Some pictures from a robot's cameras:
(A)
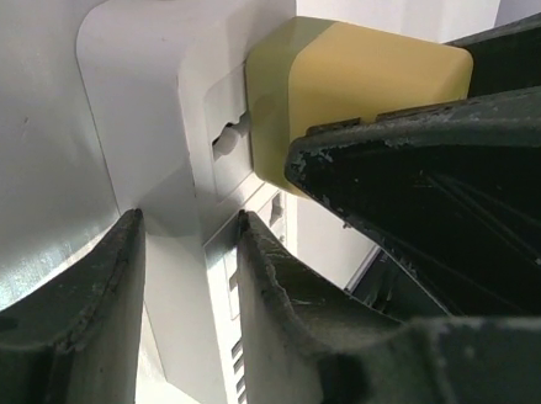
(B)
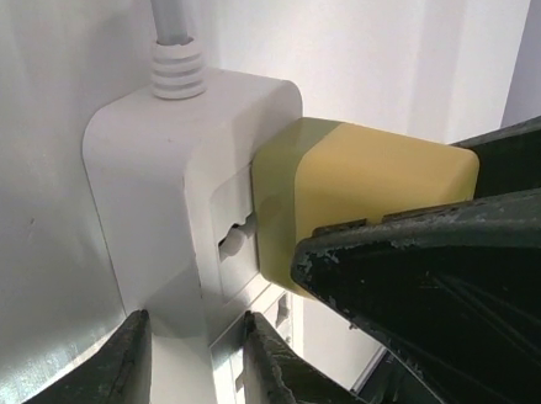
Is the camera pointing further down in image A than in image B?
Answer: yes
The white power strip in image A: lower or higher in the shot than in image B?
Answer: higher
